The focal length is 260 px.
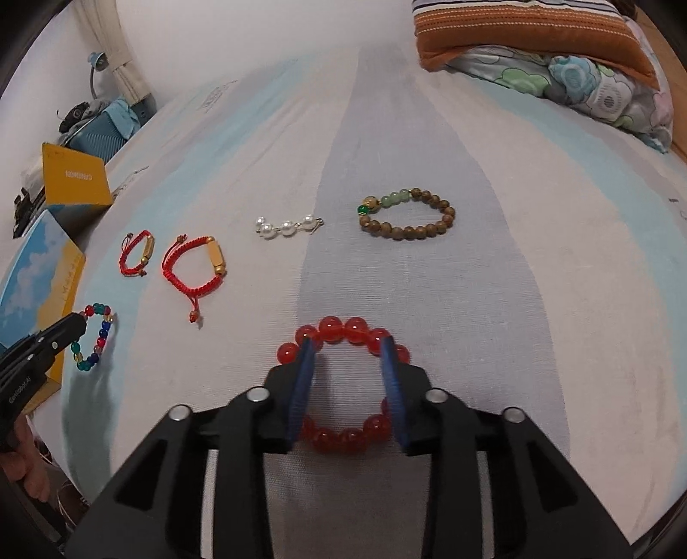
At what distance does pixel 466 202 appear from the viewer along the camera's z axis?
7.39 inches

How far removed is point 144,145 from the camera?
0.608 meters

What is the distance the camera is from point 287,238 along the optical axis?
0.620 feet

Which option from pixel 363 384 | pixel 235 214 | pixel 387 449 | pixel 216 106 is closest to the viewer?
pixel 387 449

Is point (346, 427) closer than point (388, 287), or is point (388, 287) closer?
point (346, 427)

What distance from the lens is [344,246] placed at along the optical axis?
0.177 m

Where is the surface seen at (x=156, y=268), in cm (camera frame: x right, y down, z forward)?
(-18.1, -1.1, 19.7)

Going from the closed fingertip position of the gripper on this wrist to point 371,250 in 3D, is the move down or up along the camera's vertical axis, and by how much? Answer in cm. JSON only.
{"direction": "up", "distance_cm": 5.6}

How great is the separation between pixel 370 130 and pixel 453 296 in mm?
247

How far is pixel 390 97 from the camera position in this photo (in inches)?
15.25

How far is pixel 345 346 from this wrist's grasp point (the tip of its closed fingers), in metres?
0.009

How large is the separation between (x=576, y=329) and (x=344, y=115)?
0.392 metres

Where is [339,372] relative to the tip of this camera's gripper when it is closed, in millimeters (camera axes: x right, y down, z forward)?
(-7, 11, 2)

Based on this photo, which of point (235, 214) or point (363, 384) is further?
point (235, 214)

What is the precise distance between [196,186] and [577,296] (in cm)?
40.2

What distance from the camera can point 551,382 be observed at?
10.5 centimetres

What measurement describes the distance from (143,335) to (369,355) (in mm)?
177

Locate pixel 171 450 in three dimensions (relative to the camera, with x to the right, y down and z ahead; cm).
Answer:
(-4.5, 4.2, 4.4)

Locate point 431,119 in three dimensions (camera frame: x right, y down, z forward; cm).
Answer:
(10.9, -21.9, 30.1)

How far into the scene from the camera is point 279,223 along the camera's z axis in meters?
0.200

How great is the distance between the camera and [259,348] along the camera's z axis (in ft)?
0.470

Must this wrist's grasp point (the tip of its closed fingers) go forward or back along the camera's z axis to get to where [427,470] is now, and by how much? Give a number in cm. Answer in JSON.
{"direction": "back", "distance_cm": 3.3}

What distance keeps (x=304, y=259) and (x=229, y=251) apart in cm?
6.7

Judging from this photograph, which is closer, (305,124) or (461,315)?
(461,315)

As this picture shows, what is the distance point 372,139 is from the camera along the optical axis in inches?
10.77

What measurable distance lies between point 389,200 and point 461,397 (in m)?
0.144

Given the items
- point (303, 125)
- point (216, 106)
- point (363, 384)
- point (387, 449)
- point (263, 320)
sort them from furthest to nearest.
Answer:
point (216, 106) > point (303, 125) > point (263, 320) > point (363, 384) > point (387, 449)
